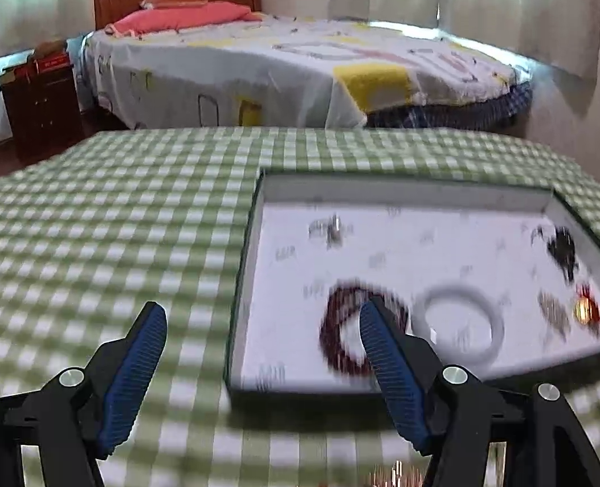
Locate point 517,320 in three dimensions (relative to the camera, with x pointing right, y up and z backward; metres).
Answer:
(0.165, -0.060, -0.224)

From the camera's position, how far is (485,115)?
3.544ft

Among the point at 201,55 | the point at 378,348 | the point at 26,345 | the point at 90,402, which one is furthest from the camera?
the point at 201,55

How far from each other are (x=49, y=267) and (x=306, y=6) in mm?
2571

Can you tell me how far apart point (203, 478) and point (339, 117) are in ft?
1.80

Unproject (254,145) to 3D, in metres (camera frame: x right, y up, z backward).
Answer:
(-0.058, 0.127, -0.438)

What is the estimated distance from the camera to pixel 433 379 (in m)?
0.08

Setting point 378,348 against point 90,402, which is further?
point 378,348

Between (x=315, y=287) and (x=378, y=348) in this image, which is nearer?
(x=378, y=348)

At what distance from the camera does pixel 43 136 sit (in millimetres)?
1554

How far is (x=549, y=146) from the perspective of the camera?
1.43m

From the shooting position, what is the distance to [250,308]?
0.751 feet

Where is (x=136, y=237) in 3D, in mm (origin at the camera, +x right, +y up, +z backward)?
(-142, 4, -283)

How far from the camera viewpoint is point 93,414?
0.06m

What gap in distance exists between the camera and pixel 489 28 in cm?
129.9

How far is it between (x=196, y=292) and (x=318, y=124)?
0.44m

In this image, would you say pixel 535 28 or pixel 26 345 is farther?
pixel 535 28

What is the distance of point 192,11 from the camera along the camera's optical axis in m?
1.72

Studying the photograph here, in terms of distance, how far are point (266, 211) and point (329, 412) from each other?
0.639ft

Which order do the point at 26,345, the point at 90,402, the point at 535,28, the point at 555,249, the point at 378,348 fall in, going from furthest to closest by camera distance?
the point at 535,28, the point at 555,249, the point at 26,345, the point at 378,348, the point at 90,402

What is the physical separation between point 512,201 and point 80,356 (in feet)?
1.37

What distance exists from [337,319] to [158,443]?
131 mm

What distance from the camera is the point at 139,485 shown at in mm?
131
